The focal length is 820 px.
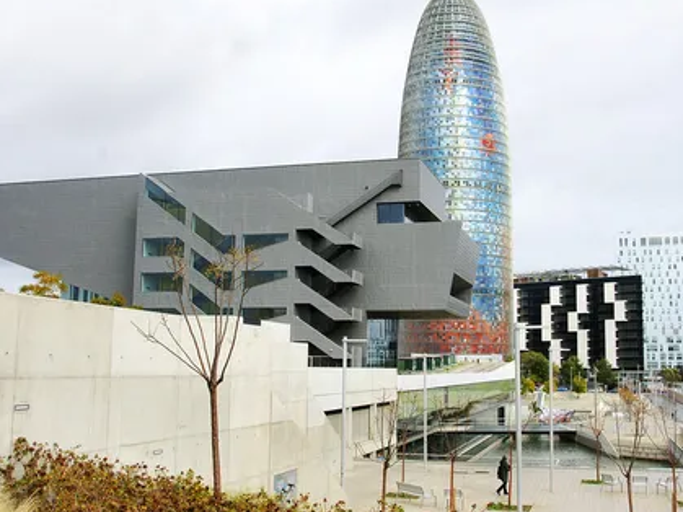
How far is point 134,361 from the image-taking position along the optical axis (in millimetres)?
17721

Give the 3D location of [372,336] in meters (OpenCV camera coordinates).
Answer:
(2.61, 6.77, 68.52)

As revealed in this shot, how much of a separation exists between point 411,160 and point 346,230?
7.27 meters

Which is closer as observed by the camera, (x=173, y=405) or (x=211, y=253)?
(x=173, y=405)

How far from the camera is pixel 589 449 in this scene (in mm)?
58498

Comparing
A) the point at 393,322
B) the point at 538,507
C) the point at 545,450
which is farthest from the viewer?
the point at 393,322

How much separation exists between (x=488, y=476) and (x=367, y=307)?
27.0m

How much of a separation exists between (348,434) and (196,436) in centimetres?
2267

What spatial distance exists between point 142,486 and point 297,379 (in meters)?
12.7

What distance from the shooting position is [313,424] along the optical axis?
2686 cm

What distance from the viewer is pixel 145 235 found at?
6154cm

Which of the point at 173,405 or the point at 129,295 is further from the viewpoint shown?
the point at 129,295

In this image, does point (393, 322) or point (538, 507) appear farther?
point (393, 322)

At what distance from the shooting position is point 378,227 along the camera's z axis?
2434 inches

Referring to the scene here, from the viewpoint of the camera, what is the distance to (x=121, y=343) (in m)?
17.3

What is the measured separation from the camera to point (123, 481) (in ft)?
42.6

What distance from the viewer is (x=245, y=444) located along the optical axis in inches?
861

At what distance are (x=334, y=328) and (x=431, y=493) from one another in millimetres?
33879

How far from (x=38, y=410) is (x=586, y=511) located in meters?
18.8

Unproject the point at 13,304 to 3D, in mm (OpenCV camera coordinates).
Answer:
(-5803, 852, 14593)

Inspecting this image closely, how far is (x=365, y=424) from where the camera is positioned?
4663 cm

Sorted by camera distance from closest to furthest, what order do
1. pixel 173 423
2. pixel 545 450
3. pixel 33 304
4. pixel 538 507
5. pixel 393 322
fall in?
pixel 33 304 < pixel 173 423 < pixel 538 507 < pixel 545 450 < pixel 393 322

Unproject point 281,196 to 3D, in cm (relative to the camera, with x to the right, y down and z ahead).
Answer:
(-438, -433, 5955)
